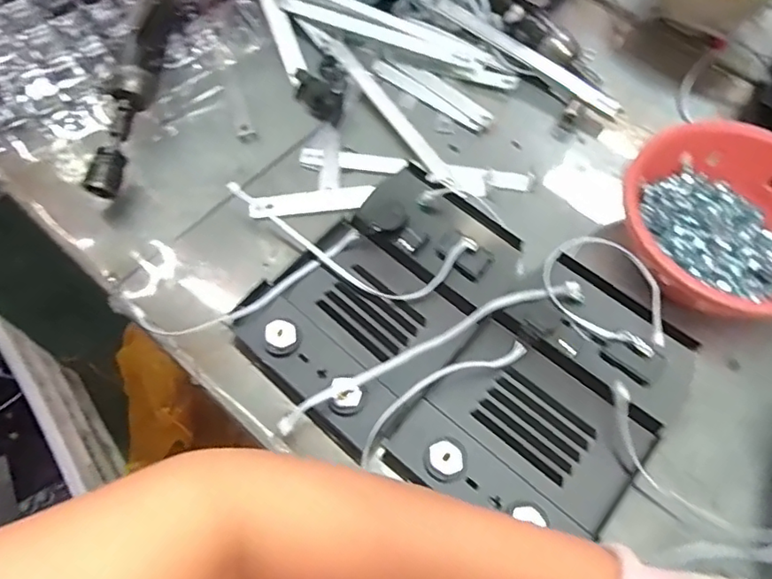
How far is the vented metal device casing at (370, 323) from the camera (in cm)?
45.4
